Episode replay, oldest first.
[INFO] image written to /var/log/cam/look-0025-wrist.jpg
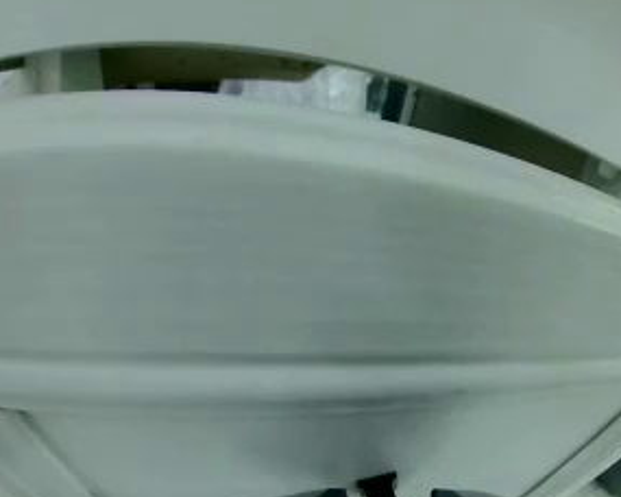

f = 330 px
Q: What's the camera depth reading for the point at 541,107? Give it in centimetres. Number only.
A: 12.2
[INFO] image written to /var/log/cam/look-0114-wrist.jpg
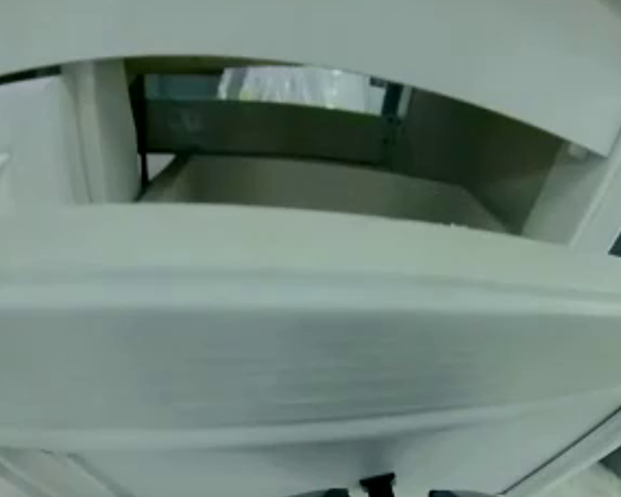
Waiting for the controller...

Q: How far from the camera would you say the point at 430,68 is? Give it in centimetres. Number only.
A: 14.1
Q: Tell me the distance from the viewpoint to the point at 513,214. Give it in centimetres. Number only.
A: 25.1
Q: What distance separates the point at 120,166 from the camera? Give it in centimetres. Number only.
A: 19.9
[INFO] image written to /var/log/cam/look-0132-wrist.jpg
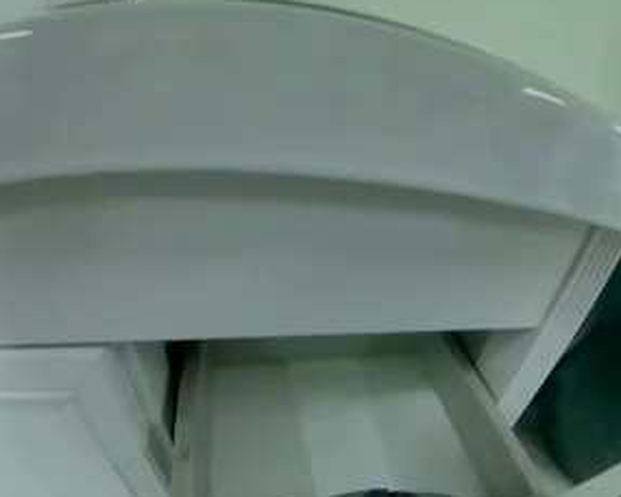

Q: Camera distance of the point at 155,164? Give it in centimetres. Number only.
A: 10.4
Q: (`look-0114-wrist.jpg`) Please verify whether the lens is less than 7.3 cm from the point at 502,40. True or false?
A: False.
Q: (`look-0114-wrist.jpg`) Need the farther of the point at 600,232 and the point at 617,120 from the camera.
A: point at 600,232
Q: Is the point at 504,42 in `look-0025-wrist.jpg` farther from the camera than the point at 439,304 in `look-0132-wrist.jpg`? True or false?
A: False.
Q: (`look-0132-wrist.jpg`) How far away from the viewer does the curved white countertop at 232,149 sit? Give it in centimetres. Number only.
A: 10.5
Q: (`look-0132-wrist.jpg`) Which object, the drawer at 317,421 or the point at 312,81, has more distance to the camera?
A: drawer at 317,421
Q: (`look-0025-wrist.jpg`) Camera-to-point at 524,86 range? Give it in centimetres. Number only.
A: 11.8
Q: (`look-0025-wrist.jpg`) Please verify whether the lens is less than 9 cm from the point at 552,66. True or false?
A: False.
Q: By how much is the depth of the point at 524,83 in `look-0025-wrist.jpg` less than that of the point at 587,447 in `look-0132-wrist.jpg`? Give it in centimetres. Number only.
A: 42.5
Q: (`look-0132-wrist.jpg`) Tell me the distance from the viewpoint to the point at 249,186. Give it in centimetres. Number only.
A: 14.1
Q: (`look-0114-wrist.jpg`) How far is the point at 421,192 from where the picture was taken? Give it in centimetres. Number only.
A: 29.7
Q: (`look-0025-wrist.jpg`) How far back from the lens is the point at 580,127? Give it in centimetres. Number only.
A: 12.4
